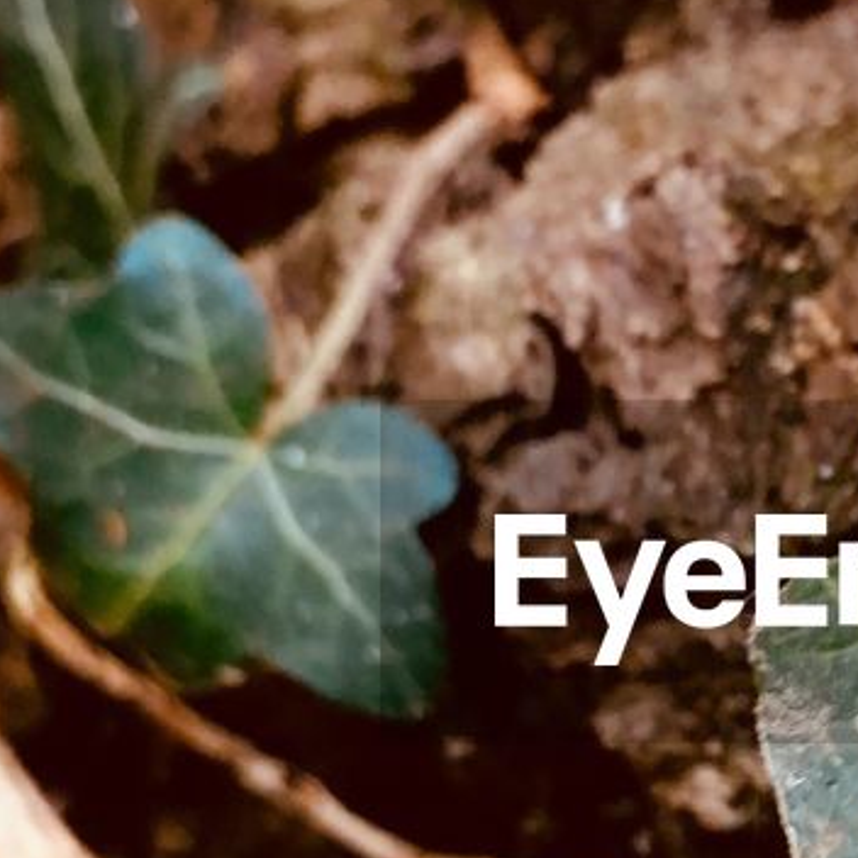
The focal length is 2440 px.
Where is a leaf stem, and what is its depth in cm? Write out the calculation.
Pixel: (383, 257)
Endpoints: (271, 437), (476, 93)
Size in the image = sqrt((476 - 271)**2 + (437 - 93)**2) = 400 px
Actual size ~ 2.8 cm
Depth = focal length * actual size / size in the image = 2440 * 2.8 / 400 = 17.1 cm
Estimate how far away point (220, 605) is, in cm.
16.2
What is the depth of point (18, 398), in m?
0.166
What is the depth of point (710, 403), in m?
0.150
